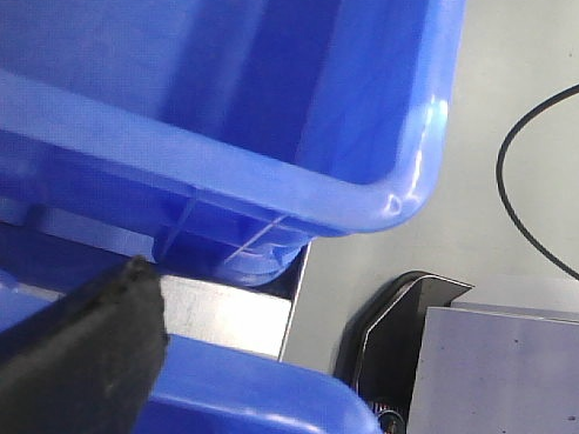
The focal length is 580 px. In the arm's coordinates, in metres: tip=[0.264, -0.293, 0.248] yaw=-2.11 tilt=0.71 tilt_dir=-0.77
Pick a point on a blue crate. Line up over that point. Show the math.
Blue crate: at (227, 77)
Going straight down, the gripper lands at: (285, 352)
Error right in the picture ≈ -0.047 m
Error up in the picture ≈ 0.164 m
Picture right, in the arm's axes = (cos(yaw), sin(yaw)) = (cos(-2.11), sin(-2.11)) = (-0.513, -0.858)
Picture up, in the arm's axes = (-sin(yaw), cos(yaw)) = (0.858, -0.513)
Move = error right × picture right + error up × picture up = -0.047 × (-0.513, -0.858) + 0.164 × (0.858, -0.513) = (0.165, -0.044) m
Target = tip + move = (0.264, -0.293) + (0.165, -0.044) = (0.429, -0.337) m
Distance to move = √(0.165² + (-0.044)²) = 0.171 m
Lined up to begin with (within 0.02 m)? 0.171 ≥ 0.02, so no
